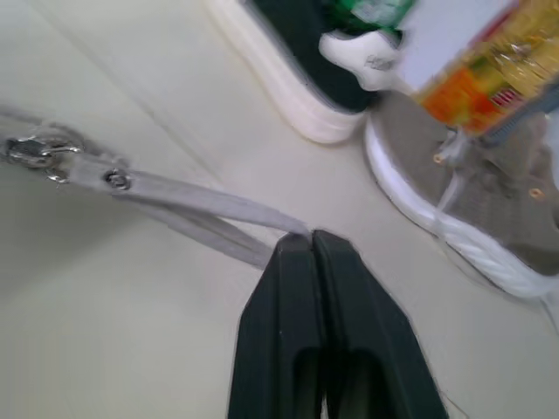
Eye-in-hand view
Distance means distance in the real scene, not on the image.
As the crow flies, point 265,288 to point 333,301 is 14mm.
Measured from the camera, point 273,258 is 77mm away.
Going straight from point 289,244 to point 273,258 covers 7mm.
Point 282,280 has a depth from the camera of 69mm.
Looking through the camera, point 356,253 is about 79mm away.
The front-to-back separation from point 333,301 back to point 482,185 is 243mm.
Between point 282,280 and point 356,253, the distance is 20mm.
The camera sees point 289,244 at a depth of 82mm.
